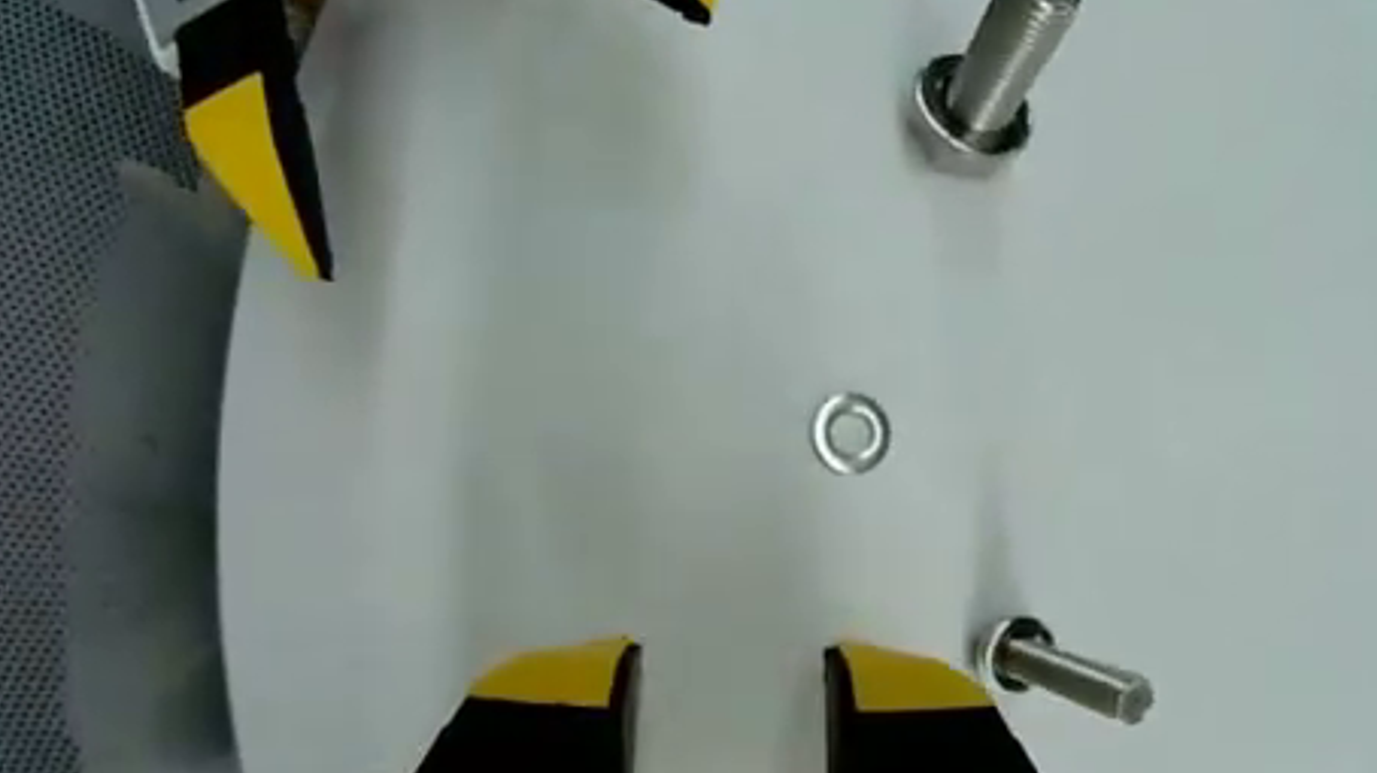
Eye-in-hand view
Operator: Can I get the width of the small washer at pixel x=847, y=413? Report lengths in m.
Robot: 0.019 m.
